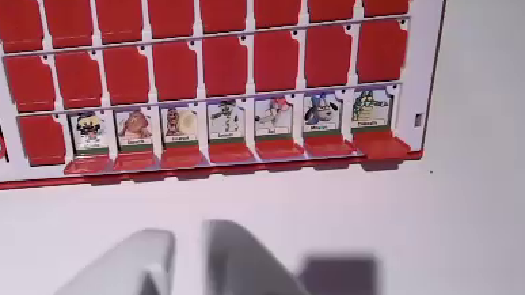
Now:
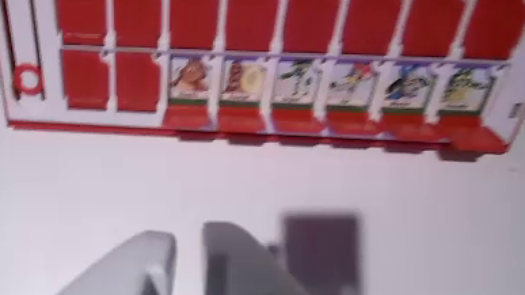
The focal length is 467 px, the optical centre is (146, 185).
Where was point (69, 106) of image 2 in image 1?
[32, 164]
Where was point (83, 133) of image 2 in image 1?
[47, 187]
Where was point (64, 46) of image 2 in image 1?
[20, 114]
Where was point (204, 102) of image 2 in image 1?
[150, 146]
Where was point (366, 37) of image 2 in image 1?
[275, 76]
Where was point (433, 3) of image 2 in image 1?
[324, 41]
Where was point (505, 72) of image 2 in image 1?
[400, 89]
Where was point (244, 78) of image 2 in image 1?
[181, 121]
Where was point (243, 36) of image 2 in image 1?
[171, 87]
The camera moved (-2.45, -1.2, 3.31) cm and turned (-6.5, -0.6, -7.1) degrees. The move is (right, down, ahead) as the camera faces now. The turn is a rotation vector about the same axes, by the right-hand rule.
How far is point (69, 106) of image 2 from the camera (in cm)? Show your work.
Match in image 1: (32, 164)
Lens distortion: small
With the camera's turn undone = (32, 164) rotated by (6.5, 0.6, 7.1) degrees = (42, 97)
Disparity in x = 42 - 69 = -27 px
Pixels from centre = 42 - 146 = -104 px
Depth = (focal length · move right - pixels from centre · move ahead) / disparity = (467 · (-2.45) - (-104) · 3.31) / (-27) = (-1144.15 - (-344.24)) / (-27) = -799.91 / (-27) = 29.6 cm
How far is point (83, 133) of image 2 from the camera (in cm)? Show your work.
Match in image 1: (47, 187)
Lens distortion: small
With the camera's turn undone = (47, 187) rotated by (6.5, 0.6, 7.1) degrees = (55, 122)
Disparity in x = 55 - 83 = -28 px
Pixels from centre = 55 - 146 = -91 px
Depth = (focal length · move right - pixels from centre · move ahead) / disparity = (467 · (-2.45) - (-91) · 3.31) / (-28) = (-1144.15 - (-301.21)) / (-28) = -842.94 / (-28) = 30.1 cm
